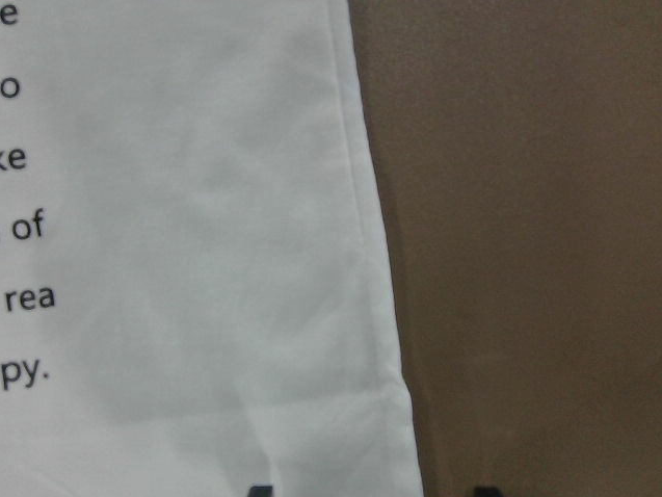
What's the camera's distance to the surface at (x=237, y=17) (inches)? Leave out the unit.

5.8

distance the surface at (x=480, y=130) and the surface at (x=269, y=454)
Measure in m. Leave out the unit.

0.120

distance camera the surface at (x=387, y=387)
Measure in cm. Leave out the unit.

14.9

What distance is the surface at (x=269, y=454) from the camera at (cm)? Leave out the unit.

15.1

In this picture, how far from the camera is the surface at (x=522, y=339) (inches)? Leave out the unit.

5.8

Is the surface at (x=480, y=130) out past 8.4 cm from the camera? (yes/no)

yes

